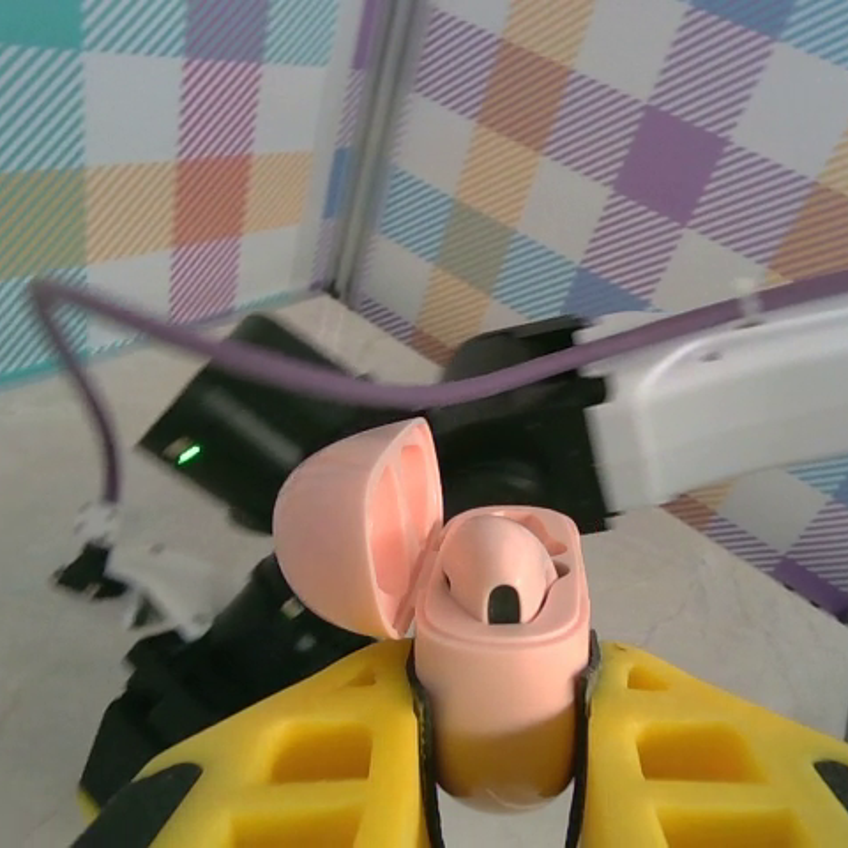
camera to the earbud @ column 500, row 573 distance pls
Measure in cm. 7.5 centimetres
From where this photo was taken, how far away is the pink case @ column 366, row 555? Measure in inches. 3.1 inches
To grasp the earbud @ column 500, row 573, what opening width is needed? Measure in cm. 1.3 centimetres
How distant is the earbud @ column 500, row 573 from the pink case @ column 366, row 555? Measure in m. 0.016 metres
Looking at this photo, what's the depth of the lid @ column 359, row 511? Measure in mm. 79 millimetres
